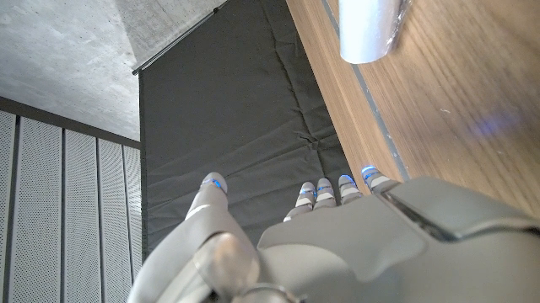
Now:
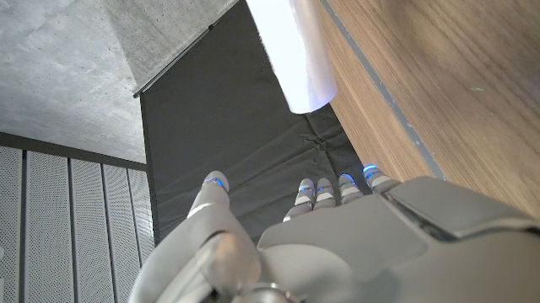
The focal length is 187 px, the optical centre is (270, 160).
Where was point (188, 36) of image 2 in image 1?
[192, 17]
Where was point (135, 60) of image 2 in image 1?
[136, 35]
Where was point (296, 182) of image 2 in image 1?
[287, 179]
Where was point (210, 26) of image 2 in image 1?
[215, 9]
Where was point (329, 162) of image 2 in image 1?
[319, 161]
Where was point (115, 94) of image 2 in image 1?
[113, 69]
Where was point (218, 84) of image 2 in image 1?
[218, 70]
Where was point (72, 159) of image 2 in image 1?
[68, 130]
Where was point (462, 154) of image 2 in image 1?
[430, 172]
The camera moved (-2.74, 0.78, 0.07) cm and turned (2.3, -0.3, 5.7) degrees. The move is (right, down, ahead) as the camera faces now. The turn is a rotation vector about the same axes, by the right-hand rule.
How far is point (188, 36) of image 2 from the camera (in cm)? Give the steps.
Match in image 1: (192, 17)
Lens distortion: small, but non-square pixels can throw off triangulation
Estimated depth ≈ 98.1 cm
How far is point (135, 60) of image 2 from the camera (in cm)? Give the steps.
Match in image 1: (136, 35)
Lens distortion: small, but non-square pixels can throw off triangulation
Estimated depth ≈ 98.6 cm
